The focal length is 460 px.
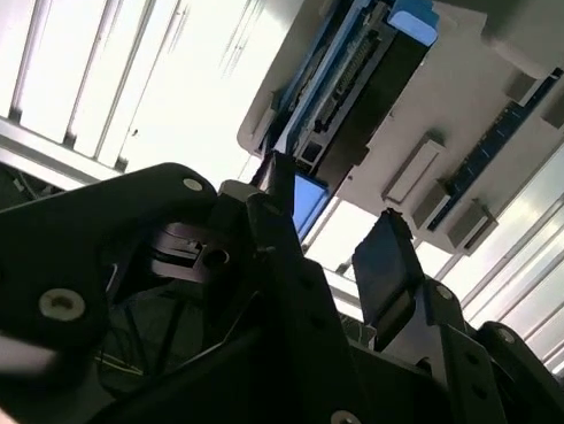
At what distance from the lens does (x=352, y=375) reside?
71mm

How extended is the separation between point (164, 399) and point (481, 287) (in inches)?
15.46

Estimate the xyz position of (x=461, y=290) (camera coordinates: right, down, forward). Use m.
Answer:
(0.163, 0.071, 0.403)

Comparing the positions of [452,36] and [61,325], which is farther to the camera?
[452,36]

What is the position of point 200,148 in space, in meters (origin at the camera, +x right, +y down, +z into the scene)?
(-0.061, -0.047, 0.349)

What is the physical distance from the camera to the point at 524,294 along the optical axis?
1.326ft

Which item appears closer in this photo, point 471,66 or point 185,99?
point 471,66

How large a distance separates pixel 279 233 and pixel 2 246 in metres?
0.053

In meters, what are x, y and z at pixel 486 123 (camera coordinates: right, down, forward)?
(0.146, -0.063, 0.322)

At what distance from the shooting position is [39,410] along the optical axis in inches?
2.40

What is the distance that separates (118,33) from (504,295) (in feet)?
1.246

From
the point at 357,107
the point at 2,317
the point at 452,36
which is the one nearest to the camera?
the point at 2,317

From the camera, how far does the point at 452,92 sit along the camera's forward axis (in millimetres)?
312

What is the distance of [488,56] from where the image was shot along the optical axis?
0.988 feet

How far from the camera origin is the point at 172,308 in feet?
4.645

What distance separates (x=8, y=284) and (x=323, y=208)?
136mm

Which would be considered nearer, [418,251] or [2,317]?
[2,317]

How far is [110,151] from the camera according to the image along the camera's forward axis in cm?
35.2

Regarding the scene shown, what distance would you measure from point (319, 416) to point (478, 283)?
0.381m

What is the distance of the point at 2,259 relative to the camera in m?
0.068

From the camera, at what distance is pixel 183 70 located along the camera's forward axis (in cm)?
32.2

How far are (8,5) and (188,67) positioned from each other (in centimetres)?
11.9

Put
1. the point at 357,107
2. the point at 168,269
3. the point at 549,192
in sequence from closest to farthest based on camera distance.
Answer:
the point at 168,269 → the point at 357,107 → the point at 549,192
